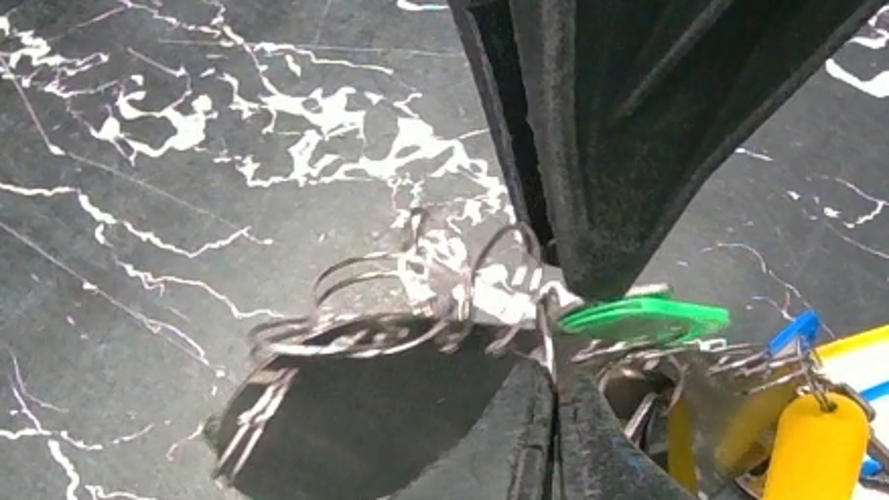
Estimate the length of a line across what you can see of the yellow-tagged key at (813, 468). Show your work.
True size ≈ 2.2 cm
Endpoints: (770, 458), (857, 478)
Size in the image = √((857 - 770)² + (478 - 458)²) = 89 px
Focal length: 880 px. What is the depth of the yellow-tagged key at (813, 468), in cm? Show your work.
Depth = focal length · true size / size in the image = 880 · 2.2 / 89 = 21.8 cm
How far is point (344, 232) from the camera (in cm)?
29.0
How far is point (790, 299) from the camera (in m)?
0.272
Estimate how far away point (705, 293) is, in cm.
27.4
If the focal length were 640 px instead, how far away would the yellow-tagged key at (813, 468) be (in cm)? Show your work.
Depth = focal length · true size / size in the image = 640 · 2.2 / 89 = 15.8 cm
